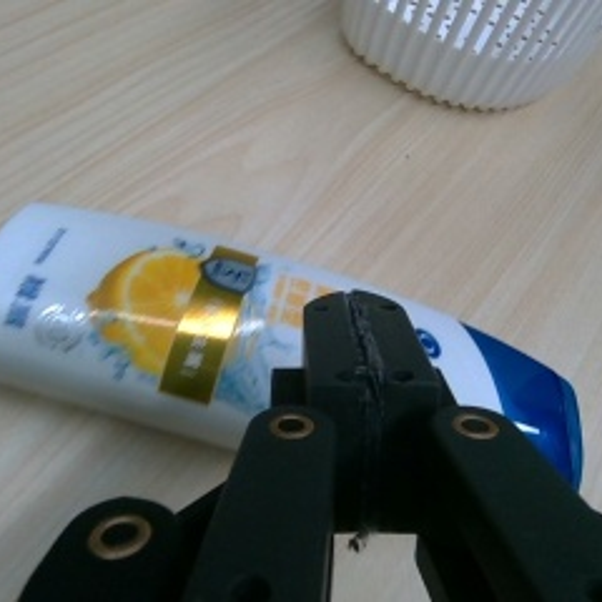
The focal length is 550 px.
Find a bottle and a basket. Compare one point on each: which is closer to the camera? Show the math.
Bottle: at (134, 327), depth ≈ 13.6 cm
Basket: at (485, 48), depth ≈ 22.4 cm
Compare the depths: 13.6 < 22.4
Closer: bottle
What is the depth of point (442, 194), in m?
0.226
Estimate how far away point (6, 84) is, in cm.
21.2
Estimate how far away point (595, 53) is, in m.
0.295
